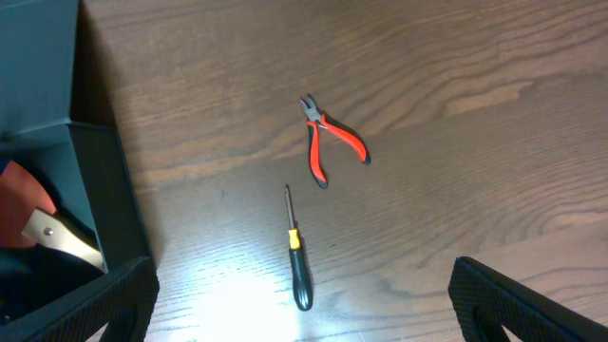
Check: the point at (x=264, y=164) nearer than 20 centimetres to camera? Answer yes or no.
No.

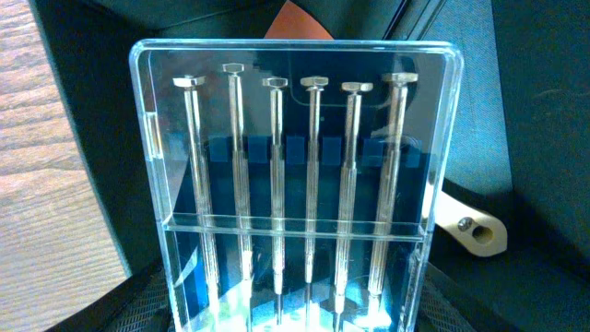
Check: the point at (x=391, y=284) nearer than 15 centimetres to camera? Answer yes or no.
Yes.

